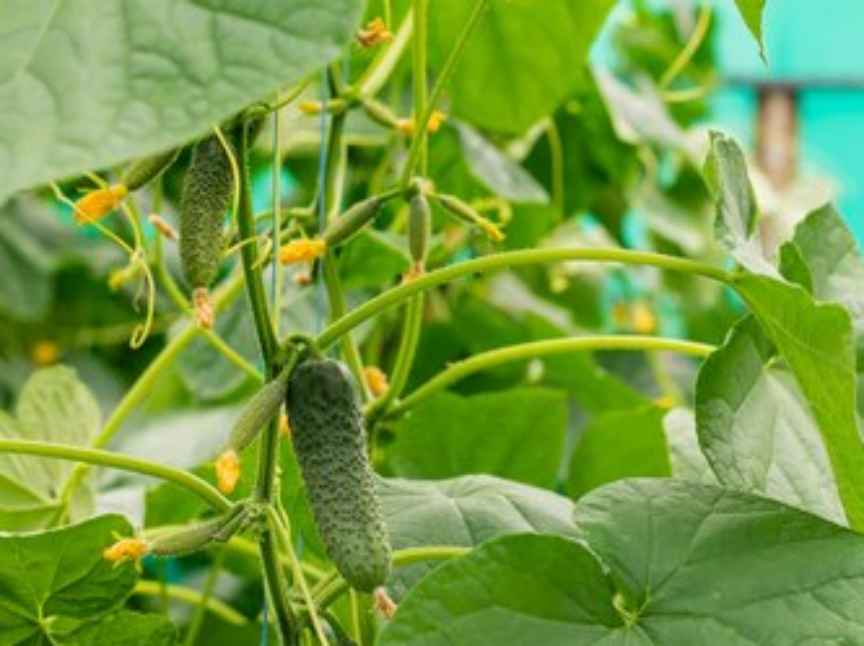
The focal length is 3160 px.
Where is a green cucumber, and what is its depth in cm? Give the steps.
Position in the image: (338, 470)
Edge pixels: (310, 361), (369, 592)
Size in the image = sqrt((369 - 310)**2 + (592 - 361)**2) = 238 px
Actual size ~ 8.4 cm
Distance = focal length * actual size / size in the image = 3160 * 8.4 / 238 = 111.5 cm
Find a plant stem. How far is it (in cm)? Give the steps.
Position in the image: (512, 263)
Edge pixels: (320, 335), (730, 273)
Size in the image = sqrt((730 - 320)**2 + (335 - 273)**2) = 415 px
Actual size ~ 15.3 cm
Distance = focal length * actual size / size in the image = 3160 * 15.3 / 415 = 116.5 cm
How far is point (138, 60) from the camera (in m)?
0.983
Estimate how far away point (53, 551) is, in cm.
119.4
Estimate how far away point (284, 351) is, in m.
1.148
